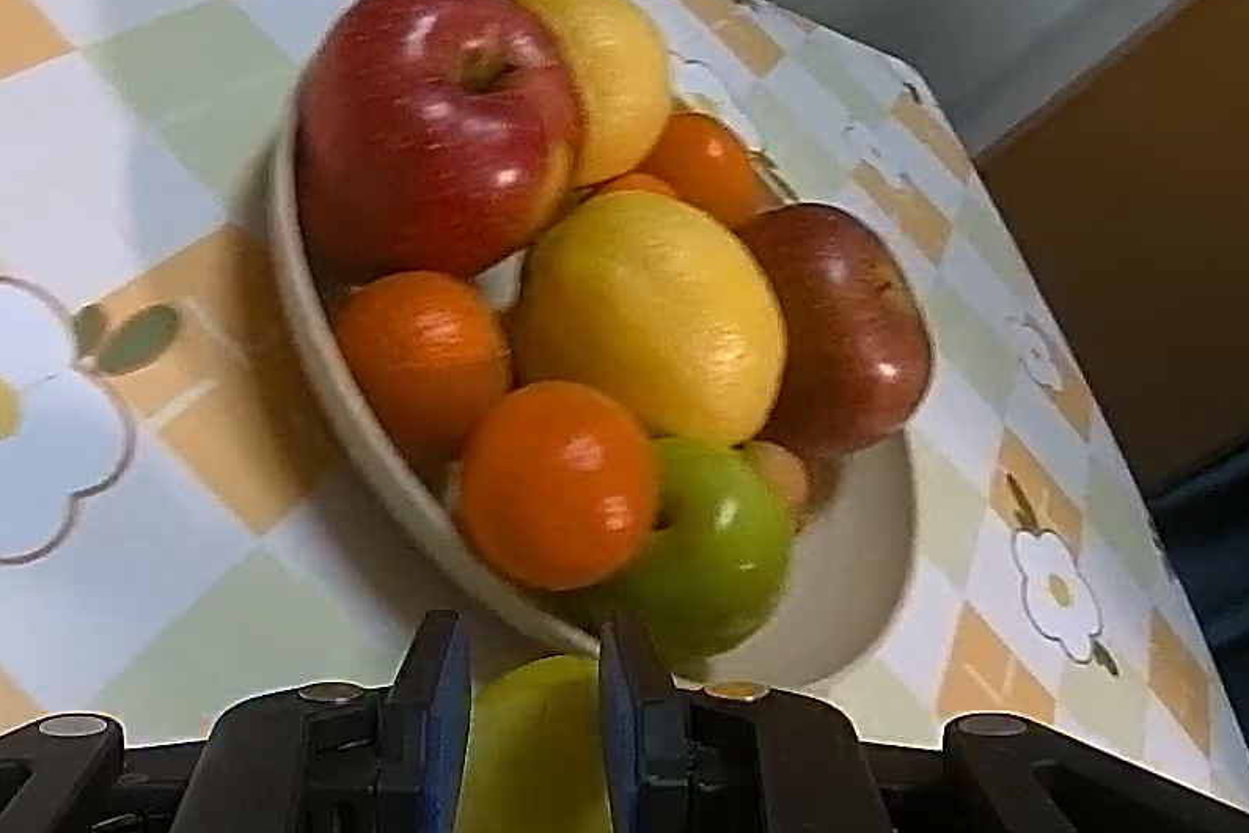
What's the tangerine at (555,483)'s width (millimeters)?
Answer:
Best guess: 35 millimeters.
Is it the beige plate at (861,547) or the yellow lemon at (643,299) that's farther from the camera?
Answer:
Farther: the beige plate
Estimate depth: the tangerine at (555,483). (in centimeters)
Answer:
It's 19.5 centimeters away.
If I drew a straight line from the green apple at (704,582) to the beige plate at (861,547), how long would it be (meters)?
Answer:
I'd say 0.099 meters.
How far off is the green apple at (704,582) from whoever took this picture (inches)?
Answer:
Around 8.6 inches.
